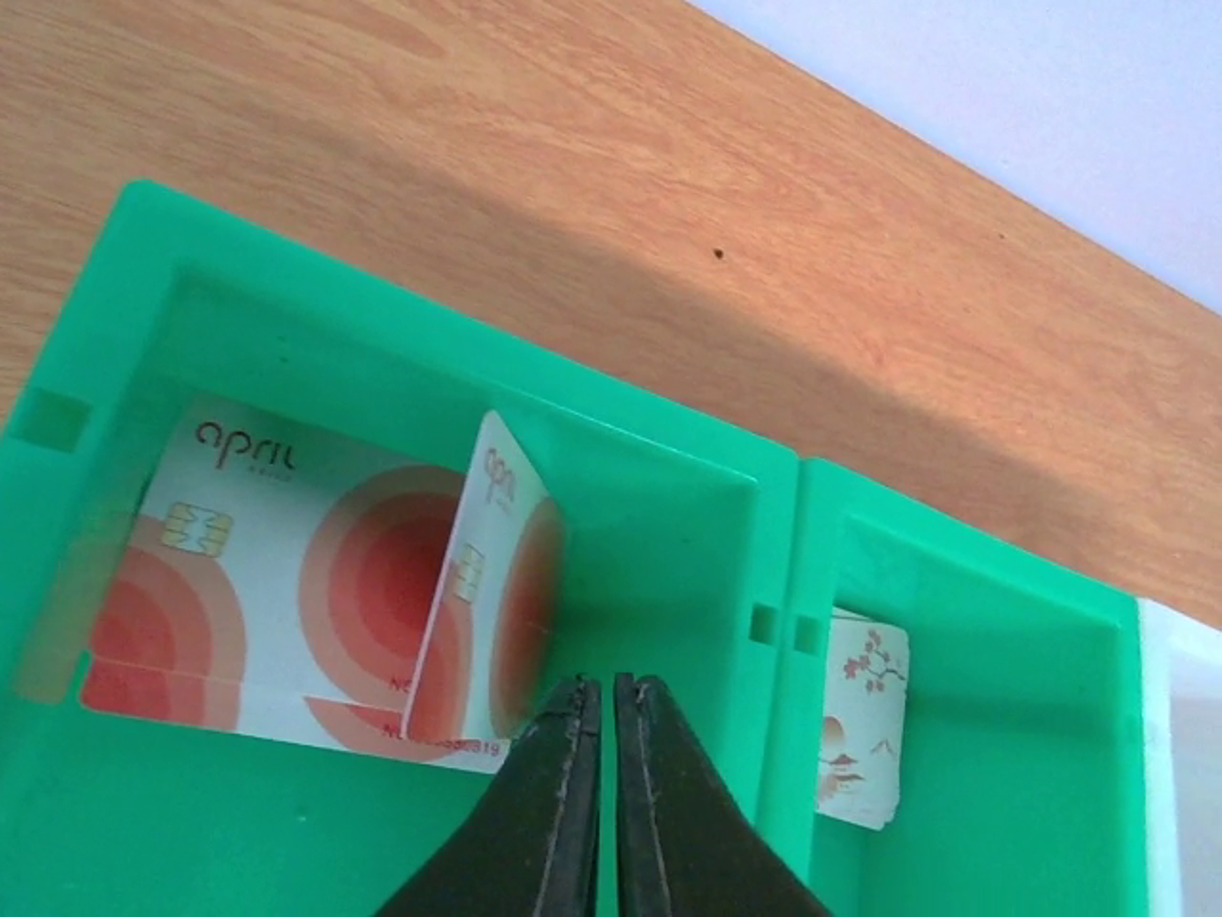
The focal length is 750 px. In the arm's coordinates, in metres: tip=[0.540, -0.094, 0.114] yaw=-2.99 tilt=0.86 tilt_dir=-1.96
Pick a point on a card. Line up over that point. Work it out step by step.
Card: at (493, 602)
Where the gripper would land: (472, 695)
Error right in the image: about 0.004 m
Error up in the image: about 0.017 m
Image right, in the arm's axes = (cos(yaw), sin(yaw)) = (cos(-2.99), sin(-2.99)) = (-0.989, -0.151)
Image up, in the arm's axes = (-sin(yaw), cos(yaw)) = (0.151, -0.989)
Move = error right * image right + error up * image up = 0.004 * (-0.989, -0.151) + 0.017 * (0.151, -0.989) = (-0.001, -0.017) m
New position = tip + move = (0.540, -0.094) + (-0.001, -0.017) = (0.539, -0.111) m
Distance to move = sqrt((-0.001)^2 + (-0.017)^2) = 0.017 m
Lined up already (within 0.02 m)? 0.017 < 0.02, so yes
